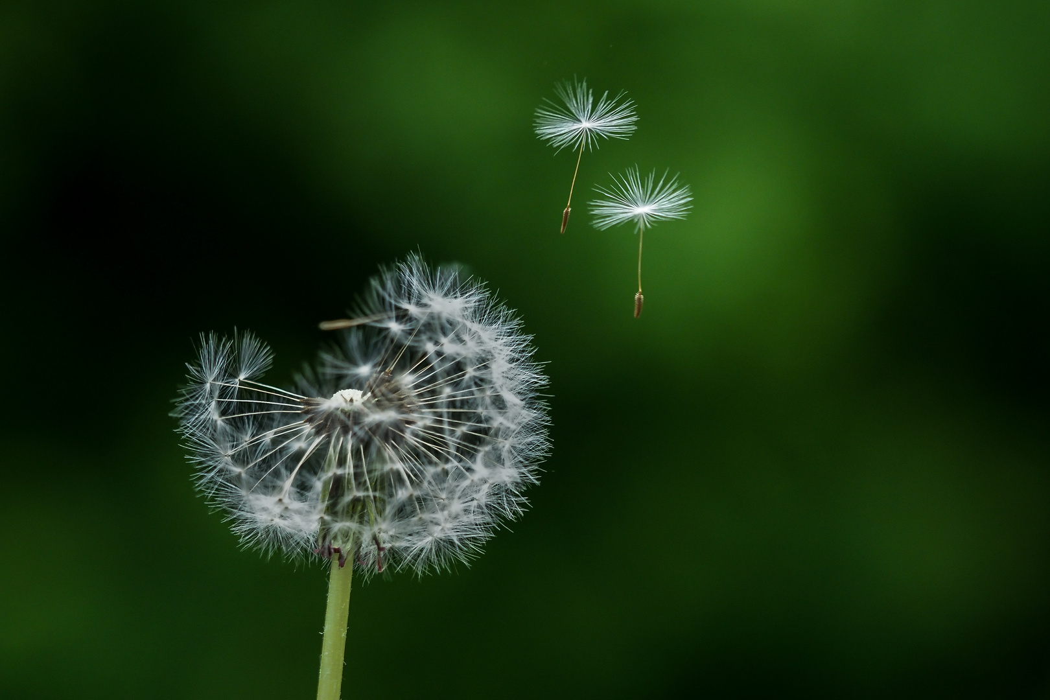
**Based on this photo, what's the distance between the flying dandelion seed near 582,123 and point 401,332 in centimeters?**
3.1

**How far is the flying dandelion seed near 582,123 from me, looking through this camera in centimeters?**
16.3

**What's the z-distance of point 401,332 from the camera in centimeters?**
15.2

**I want to know how far point 446,525 is from the camera. [centimeters]**
14.9

**Where along the depth axis is point 450,319, counting from the camera in centimeters?**
15.5

**Find the distance between point 448,460 and the camera. [centimeters]**
14.9

**Estimate, in the real 3D scene, the distance from point 448,460 to point 446,525. [centimeters]**
0.6

